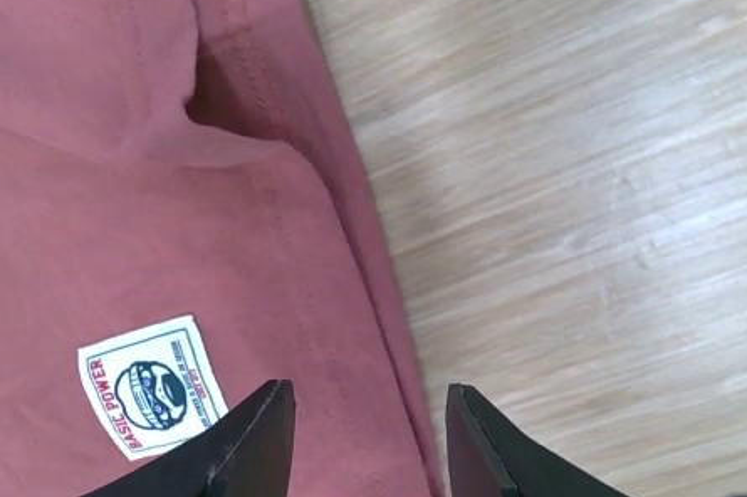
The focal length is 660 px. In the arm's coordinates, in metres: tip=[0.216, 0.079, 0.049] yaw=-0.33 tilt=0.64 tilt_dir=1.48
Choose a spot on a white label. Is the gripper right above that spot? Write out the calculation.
White label: at (150, 387)
Spot straight below the gripper: (392, 353)
Gap right in the picture ≈ -0.075 m
Gap up in the picture ≈ -0.014 m
Picture right, in the arm's axes = (cos(yaw), sin(yaw)) = (cos(-0.33), sin(-0.33)) = (0.946, -0.324)
Picture up, in the arm's axes = (-sin(yaw), cos(yaw)) = (0.324, 0.946)
Move = gap right * picture right + gap up * picture up = -0.075 * (0.946, -0.324) + (-0.014) * (0.324, 0.946) = (-0.075, 0.011) m
New position = tip + move = (0.216, 0.079) + (-0.075, 0.011) = (0.141, 0.090) m
Distance to move = sqrt((-0.075)^2 + 0.011^2) = 0.076 m
Lined up (within 0.02 m)? 0.076 >= 0.02, so no
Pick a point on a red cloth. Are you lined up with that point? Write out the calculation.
Red cloth: at (37, 207)
Spot straight below the gripper: (392, 353)
Gap right in the picture ≈ -0.104 m
Gap up in the picture ≈ 0.039 m
Picture right, in the arm's axes = (cos(yaw), sin(yaw)) = (cos(-0.33), sin(-0.33)) = (0.946, -0.324)
Picture up, in the arm's axes = (-sin(yaw), cos(yaw)) = (0.324, 0.946)
Move = gap right * picture right + gap up * picture up = -0.104 * (0.946, -0.324) + 0.039 * (0.324, 0.946) = (-0.086, 0.071) m
New position = tip + move = (0.216, 0.079) + (-0.086, 0.071) = (0.130, 0.150) m
Distance to move = sqrt((-0.086)^2 + 0.071^2) = 0.112 m
Lined up (within 0.02 m)? 0.112 >= 0.02, so no
